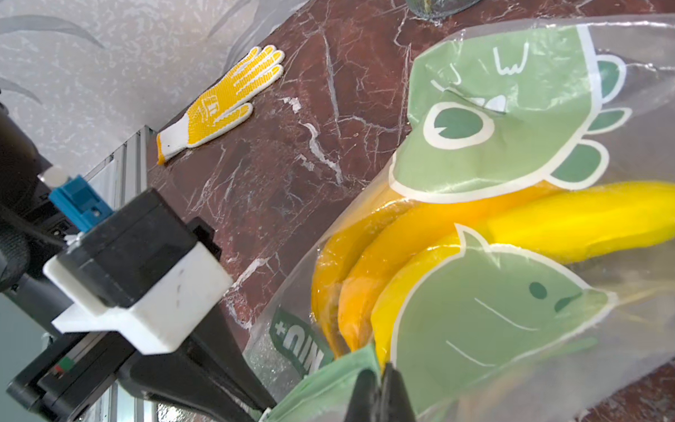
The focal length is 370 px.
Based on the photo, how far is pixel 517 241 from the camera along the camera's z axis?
0.571ft

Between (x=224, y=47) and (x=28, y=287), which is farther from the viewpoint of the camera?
(x=224, y=47)

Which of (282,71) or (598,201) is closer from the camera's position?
(598,201)

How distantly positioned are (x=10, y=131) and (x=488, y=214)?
22.0 centimetres

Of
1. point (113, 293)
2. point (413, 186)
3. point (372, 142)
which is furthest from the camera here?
point (372, 142)

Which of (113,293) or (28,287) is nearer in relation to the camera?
(113,293)

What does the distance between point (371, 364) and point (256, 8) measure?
0.636m

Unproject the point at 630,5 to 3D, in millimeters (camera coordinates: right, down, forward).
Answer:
(245, -159, 275)

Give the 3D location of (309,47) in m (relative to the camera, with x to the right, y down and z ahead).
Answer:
(-0.038, -0.221, 0.530)

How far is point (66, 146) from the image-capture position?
67.7 cm

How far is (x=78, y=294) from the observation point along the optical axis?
0.131 metres

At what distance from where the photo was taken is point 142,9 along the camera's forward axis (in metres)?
0.593

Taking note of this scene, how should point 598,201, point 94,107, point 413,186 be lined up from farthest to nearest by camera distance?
point 94,107, point 413,186, point 598,201

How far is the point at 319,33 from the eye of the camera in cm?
53.6

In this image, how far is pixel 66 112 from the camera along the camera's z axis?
646 millimetres

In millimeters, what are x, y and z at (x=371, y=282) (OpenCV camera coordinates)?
(20, 36, 211)

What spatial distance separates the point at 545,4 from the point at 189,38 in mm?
550

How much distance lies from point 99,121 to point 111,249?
2.128 feet

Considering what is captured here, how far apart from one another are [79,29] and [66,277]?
0.609 m

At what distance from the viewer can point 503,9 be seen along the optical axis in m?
0.355

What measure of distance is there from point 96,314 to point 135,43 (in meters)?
0.610

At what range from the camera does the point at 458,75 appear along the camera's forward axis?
21.2 cm

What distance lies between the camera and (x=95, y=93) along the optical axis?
642mm
